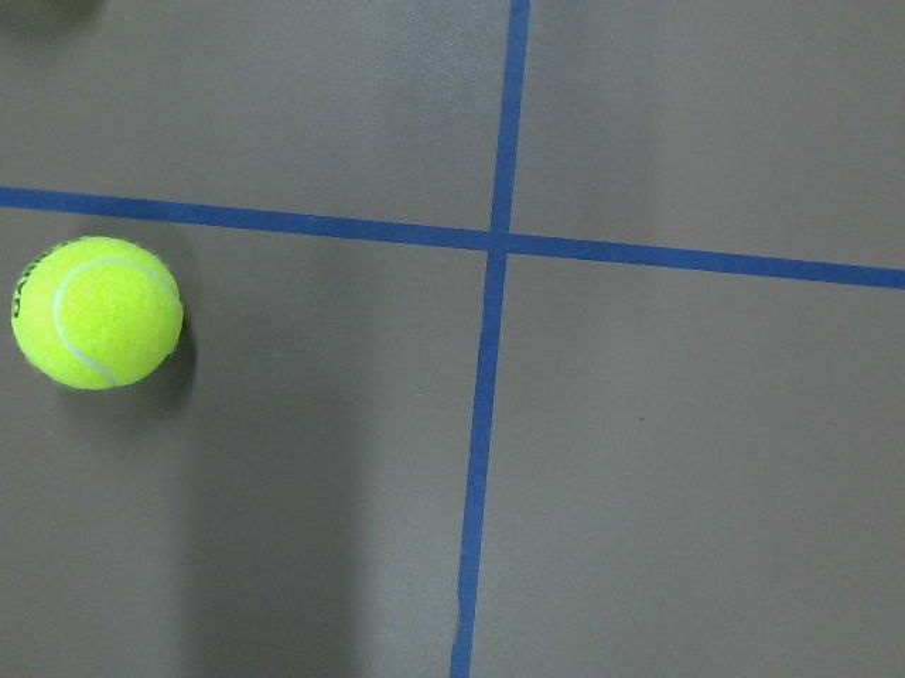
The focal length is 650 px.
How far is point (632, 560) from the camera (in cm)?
33.8
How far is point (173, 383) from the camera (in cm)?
33.1
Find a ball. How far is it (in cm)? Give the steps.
Position in the image: (95, 302)
Endpoints: (97, 236), (97, 389)
Span in the image = 389 - 236 = 153 px
Actual span ≈ 6.7 cm
Depth = focal length × actual span / span in the image = 650 × 6.7 / 153 = 28.5 cm
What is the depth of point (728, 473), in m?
0.34
